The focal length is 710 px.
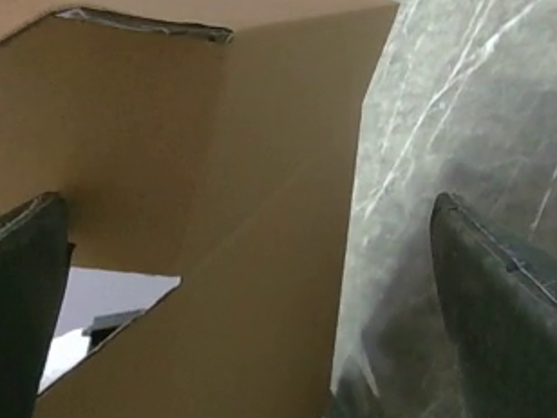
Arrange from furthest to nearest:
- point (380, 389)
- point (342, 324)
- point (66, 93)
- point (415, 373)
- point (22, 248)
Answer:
point (342, 324) > point (380, 389) > point (415, 373) > point (66, 93) > point (22, 248)

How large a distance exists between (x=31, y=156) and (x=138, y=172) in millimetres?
23

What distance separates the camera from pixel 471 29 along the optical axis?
0.481 m

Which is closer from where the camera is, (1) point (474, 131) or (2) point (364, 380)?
(1) point (474, 131)

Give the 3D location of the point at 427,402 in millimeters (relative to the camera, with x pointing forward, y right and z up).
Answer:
(406, 82, -105)

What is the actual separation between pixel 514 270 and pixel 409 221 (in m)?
0.386

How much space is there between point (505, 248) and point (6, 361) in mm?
81

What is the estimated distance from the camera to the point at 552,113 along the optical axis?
37.1 cm

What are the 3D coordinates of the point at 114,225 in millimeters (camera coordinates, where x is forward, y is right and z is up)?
(157, -36, -3)

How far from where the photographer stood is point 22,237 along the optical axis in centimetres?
12.2

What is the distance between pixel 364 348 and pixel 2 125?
0.381m

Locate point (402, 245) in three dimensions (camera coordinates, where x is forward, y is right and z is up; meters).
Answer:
(0.485, 0.083, -0.023)

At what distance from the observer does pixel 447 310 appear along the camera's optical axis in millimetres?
141

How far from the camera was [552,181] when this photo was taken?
35.6 centimetres

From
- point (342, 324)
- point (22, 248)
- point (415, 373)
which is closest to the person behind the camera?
point (22, 248)

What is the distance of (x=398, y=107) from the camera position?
1.816 ft

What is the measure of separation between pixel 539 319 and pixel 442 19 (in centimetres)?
47.3

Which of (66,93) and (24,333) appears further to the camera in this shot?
(66,93)

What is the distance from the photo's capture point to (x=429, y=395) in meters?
0.407

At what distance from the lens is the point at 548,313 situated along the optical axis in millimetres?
88

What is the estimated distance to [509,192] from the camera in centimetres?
38.9

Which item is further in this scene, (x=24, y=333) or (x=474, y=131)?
(x=474, y=131)

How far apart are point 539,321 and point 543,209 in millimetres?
284
